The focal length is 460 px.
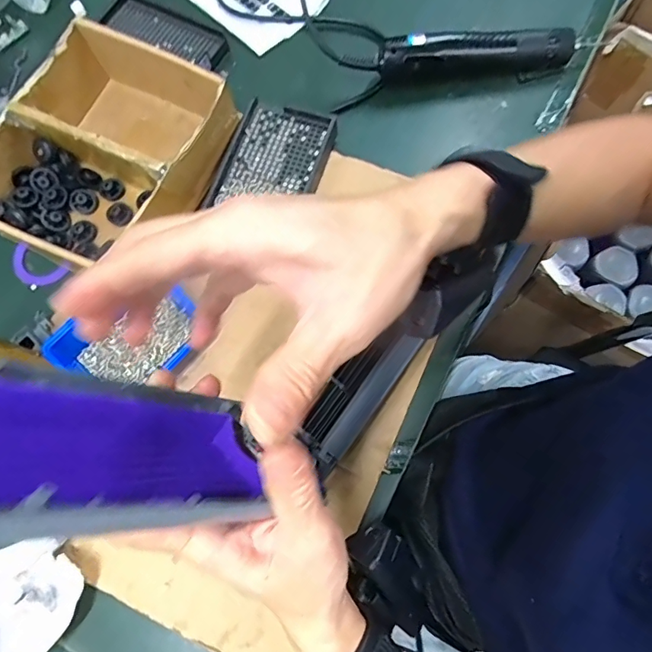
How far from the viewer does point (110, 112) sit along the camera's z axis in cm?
48.8

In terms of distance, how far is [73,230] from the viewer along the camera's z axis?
1.438 feet

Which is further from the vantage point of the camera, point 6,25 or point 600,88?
point 600,88

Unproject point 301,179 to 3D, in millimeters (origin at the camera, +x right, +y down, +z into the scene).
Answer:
(-23, -139, 441)

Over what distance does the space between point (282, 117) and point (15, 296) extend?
309 mm

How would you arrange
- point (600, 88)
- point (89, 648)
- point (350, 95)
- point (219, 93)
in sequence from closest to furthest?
point (89, 648) → point (219, 93) → point (350, 95) → point (600, 88)

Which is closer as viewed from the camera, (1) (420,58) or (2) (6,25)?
(1) (420,58)

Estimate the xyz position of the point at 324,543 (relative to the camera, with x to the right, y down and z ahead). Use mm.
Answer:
(0, 97, 200)

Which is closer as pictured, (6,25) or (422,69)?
(422,69)

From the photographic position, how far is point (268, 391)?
15.1cm

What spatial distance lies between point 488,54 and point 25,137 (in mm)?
449

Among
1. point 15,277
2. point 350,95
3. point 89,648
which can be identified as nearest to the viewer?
point 89,648

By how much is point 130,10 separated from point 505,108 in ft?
1.390

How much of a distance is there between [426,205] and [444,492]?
0.303m

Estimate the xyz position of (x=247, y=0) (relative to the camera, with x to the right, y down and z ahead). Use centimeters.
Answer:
(-8.9, -37.0, 53.4)

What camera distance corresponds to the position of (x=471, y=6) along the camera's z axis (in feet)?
2.772

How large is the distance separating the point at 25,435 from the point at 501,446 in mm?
341

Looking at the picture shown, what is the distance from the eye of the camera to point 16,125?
41.7 cm

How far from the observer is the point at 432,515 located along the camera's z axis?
1.336 feet

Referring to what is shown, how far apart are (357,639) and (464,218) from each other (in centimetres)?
21.5

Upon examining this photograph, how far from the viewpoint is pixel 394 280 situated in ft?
0.549

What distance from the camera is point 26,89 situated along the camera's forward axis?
42.3 cm

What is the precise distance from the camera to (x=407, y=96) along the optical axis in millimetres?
475
